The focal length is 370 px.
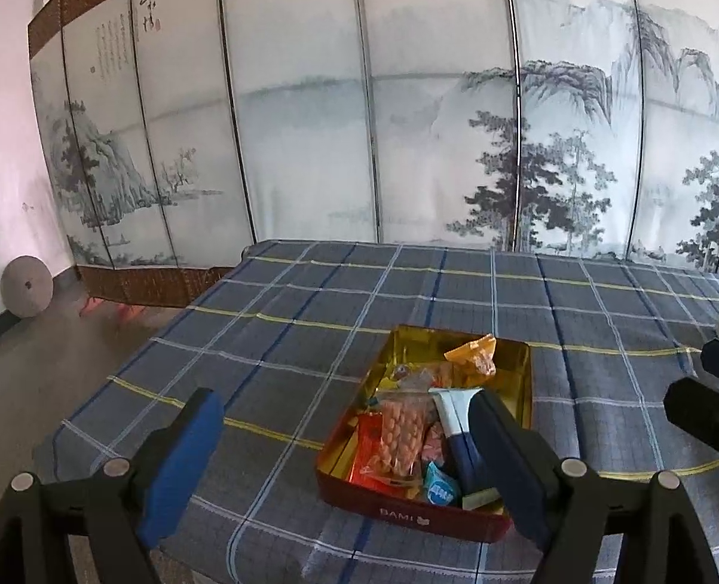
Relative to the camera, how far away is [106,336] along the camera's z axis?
1.72m

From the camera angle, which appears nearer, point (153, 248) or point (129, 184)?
point (129, 184)

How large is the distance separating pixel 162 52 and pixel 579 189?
1.67m

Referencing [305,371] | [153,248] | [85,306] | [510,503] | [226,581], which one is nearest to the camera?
[510,503]

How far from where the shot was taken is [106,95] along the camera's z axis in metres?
1.22

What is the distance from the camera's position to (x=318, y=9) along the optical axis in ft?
3.17

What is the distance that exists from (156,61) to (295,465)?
1.57m

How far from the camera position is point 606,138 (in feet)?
3.11

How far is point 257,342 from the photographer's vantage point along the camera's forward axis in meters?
0.54

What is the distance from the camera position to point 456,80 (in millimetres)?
991

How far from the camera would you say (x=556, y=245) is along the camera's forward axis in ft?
3.81

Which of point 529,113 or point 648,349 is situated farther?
point 529,113

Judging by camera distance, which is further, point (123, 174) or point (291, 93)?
point (123, 174)

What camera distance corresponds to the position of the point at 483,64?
0.93 metres

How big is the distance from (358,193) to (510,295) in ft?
2.66

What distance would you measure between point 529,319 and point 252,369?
0.42 meters

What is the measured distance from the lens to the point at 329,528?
278 millimetres

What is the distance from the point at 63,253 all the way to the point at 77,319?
85.9cm

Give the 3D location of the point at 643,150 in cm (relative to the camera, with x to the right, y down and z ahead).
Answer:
(100.2, -48.9, 92.7)

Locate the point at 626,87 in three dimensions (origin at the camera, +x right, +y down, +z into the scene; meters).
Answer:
(0.904, -0.676, 0.840)

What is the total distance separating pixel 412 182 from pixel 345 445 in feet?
3.38

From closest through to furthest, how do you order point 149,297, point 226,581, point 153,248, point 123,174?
1. point 226,581
2. point 123,174
3. point 153,248
4. point 149,297

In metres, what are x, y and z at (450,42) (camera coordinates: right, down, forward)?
(0.295, -0.777, 0.932)
